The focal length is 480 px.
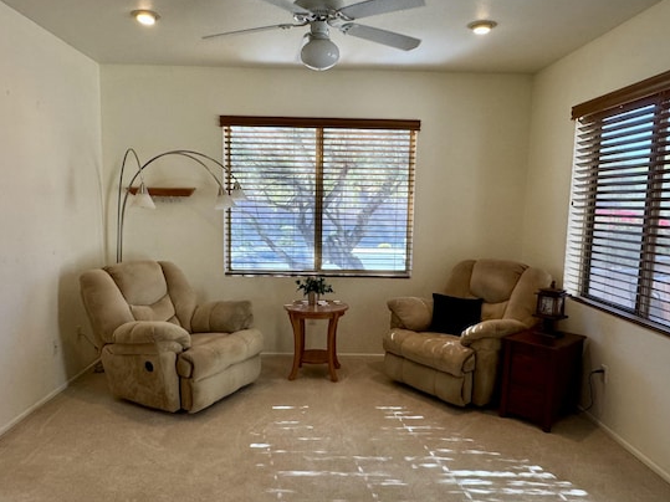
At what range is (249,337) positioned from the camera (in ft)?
12.1

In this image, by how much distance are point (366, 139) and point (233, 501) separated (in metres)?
3.20

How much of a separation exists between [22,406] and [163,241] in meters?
1.78

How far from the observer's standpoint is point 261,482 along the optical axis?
8.07ft

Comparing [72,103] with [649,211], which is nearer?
[649,211]

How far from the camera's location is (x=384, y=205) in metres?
4.51

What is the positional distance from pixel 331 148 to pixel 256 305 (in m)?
1.60

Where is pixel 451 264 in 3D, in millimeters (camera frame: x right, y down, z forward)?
(1100, 125, 4557)

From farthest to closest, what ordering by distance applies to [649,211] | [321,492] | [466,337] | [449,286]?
[449,286] → [466,337] → [649,211] → [321,492]

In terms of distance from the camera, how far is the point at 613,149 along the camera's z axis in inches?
127

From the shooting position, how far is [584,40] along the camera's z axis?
3.45 metres

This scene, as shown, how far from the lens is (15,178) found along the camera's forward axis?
10.1 feet

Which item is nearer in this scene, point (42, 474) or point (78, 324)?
point (42, 474)

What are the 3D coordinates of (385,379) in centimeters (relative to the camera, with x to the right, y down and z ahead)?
(42, 107, 399)

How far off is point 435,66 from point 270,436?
129 inches

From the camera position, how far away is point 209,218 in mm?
4444

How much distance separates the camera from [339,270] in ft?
15.0

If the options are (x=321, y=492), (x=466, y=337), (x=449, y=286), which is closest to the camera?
(x=321, y=492)

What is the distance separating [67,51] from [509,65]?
3529 mm

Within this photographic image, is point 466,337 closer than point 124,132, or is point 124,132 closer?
point 466,337

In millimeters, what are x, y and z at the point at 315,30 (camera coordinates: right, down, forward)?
(-101, -1122, 2498)

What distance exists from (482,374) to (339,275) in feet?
5.43

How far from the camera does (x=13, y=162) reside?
306 centimetres
